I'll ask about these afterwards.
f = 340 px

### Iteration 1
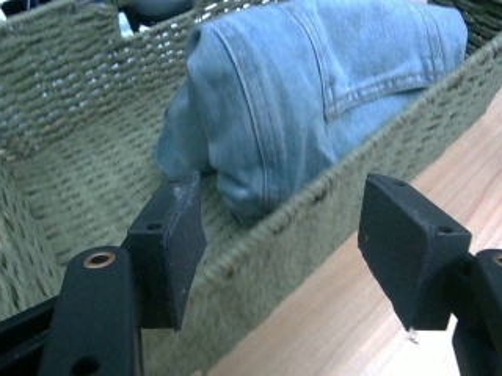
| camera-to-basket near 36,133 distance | 0.31 metres |
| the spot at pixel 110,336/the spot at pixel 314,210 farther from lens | the spot at pixel 314,210 |
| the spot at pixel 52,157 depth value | 0.32 metres |
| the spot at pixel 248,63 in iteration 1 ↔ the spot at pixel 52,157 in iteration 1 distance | 0.24 metres |

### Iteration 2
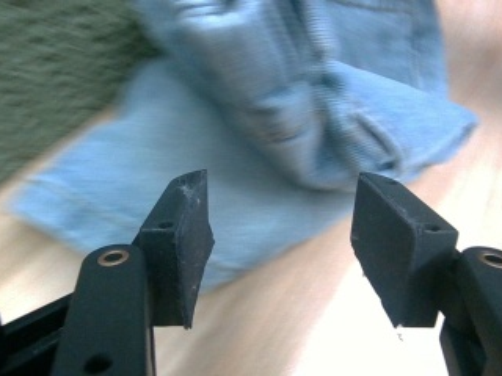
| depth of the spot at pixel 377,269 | 0.09 metres |
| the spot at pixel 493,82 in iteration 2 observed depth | 0.26 metres |

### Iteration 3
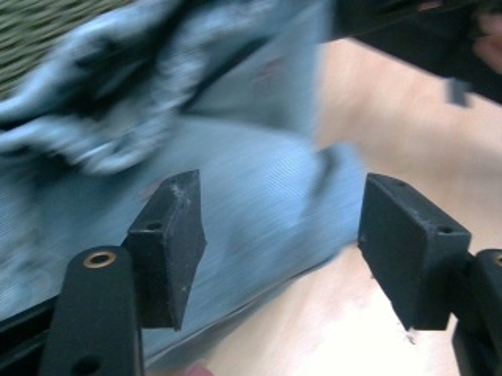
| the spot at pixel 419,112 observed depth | 0.32 metres |
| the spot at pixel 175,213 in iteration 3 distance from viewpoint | 0.08 metres |
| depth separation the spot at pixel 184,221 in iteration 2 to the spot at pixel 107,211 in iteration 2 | 0.11 metres |
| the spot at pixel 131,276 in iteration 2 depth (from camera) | 0.07 metres |
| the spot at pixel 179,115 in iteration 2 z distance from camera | 0.23 metres |
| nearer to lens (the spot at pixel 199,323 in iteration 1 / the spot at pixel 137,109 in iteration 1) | the spot at pixel 199,323 in iteration 1 |
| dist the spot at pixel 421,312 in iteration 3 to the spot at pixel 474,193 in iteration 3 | 0.24 metres |
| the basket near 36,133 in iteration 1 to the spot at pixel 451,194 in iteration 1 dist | 0.37 metres |
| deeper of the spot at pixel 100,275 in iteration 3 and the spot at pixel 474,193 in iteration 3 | the spot at pixel 474,193 in iteration 3 |
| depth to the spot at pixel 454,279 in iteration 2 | 0.07 metres |
